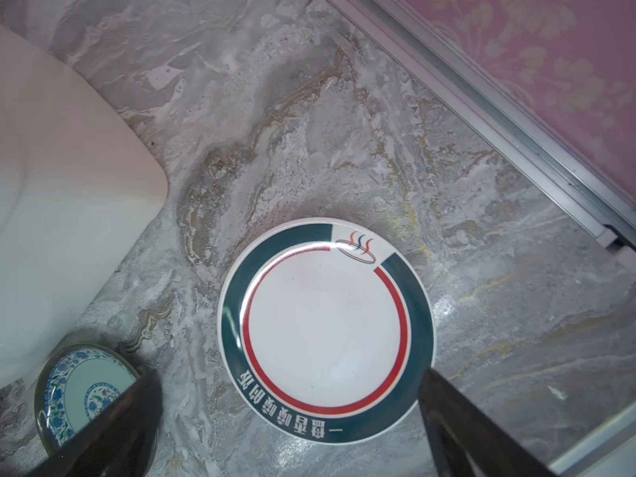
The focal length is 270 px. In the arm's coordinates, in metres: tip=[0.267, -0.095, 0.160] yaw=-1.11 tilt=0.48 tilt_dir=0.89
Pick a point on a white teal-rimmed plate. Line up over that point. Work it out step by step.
White teal-rimmed plate: pixel (326, 330)
Where the gripper would land: (320, 287)
Offset right in the image ≈ 0.005 m
Offset up in the image ≈ -0.037 m
Image right, in the arm's axes = (cos(yaw), sin(yaw)) = (cos(-1.11), sin(-1.11)) = (0.445, -0.896)
Image up, in the arm's axes = (-sin(yaw), cos(yaw)) = (0.896, 0.445)
Move = offset right × image right + offset up × image up = 0.005 × (0.445, -0.896) + (-0.037) × (0.896, 0.445) = (-0.031, -0.021) m
Goal = tip + move = (0.267, -0.095) + (-0.031, -0.021) = (0.236, -0.116) m
Length of the move = √((-0.031)² + (-0.021)²) = 0.037 m
Lined up already (within 0.02 m)? 0.037 ≥ 0.02, so no
